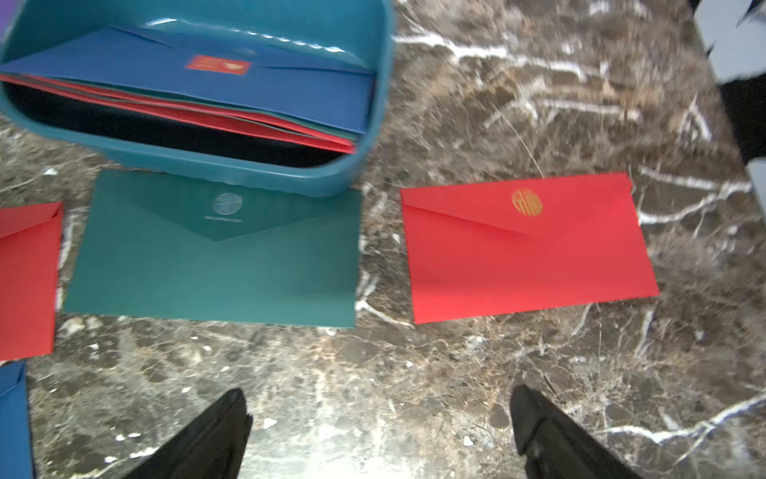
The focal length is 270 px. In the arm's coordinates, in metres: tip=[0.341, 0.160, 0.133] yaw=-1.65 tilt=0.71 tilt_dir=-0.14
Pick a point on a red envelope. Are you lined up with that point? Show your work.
Red envelope: pixel (526, 248)
Going straight down, the gripper lands at: (372, 354)
Offset right in the image ≈ 0.136 m
Offset up in the image ≈ 0.084 m
Image right, in the arm's axes = (cos(yaw), sin(yaw)) = (cos(-1.65), sin(-1.65)) = (-0.079, -0.997)
Image up, in the arm's axes = (-sin(yaw), cos(yaw)) = (0.997, -0.079)
Move = offset right · image right + offset up · image up = 0.136 · (-0.079, -0.997) + 0.084 · (0.997, -0.079) = (0.073, -0.142) m
New position = tip + move = (0.341, 0.160) + (0.073, -0.142) = (0.414, 0.018) m
Length of the move = √(0.073² + (-0.142)²) = 0.160 m
Lined up (within 0.02 m)? 0.160 ≥ 0.02, so no
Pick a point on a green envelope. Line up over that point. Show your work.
Green envelope: pixel (216, 270)
Going straight down, the gripper lands at: (372, 354)
Offset right in the image ≈ -0.127 m
Offset up in the image ≈ 0.061 m
Image right, in the arm's axes = (cos(yaw), sin(yaw)) = (cos(-1.65), sin(-1.65)) = (-0.079, -0.997)
Image up, in the arm's axes = (-sin(yaw), cos(yaw)) = (0.997, -0.079)
Move = offset right · image right + offset up · image up = -0.127 · (-0.079, -0.997) + 0.061 · (0.997, -0.079) = (0.071, 0.122) m
New position = tip + move = (0.341, 0.160) + (0.071, 0.122) = (0.412, 0.282) m
Length of the move = √(0.071² + 0.122²) = 0.141 m
Lined up to begin with (within 0.02 m)? 0.141 ≥ 0.02, so no
